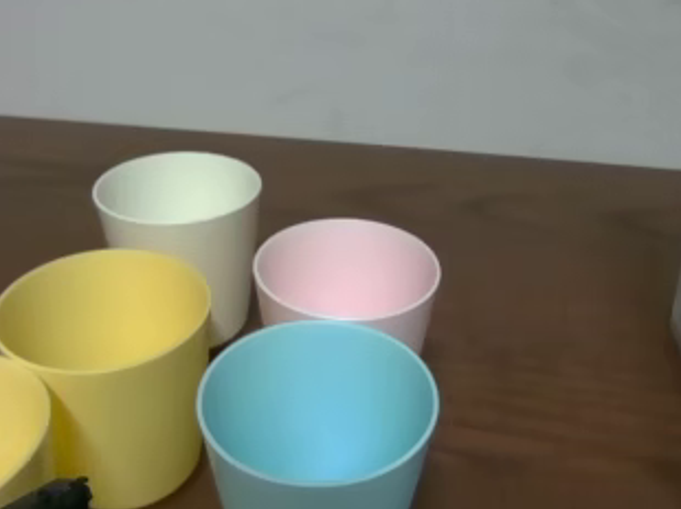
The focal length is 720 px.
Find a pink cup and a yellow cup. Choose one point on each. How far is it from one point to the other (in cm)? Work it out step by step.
Pink cup: pixel (341, 268), depth ~ 33.4 cm
Yellow cup: pixel (97, 321), depth ~ 29.6 cm
Offset in the image plane ~ 10.0 cm
Depth offset = 33.4 - 29.6 = 3.8 cm
Total distance = sqrt(offset in the image plane**2 + depth offset**2) = sqrt(10.0**2 + 3.8**2) = 10.7 cm
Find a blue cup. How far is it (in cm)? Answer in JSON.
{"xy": [317, 393], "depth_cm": 27.2}
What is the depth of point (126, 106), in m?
0.601
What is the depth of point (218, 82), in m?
0.588
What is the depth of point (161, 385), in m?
0.250
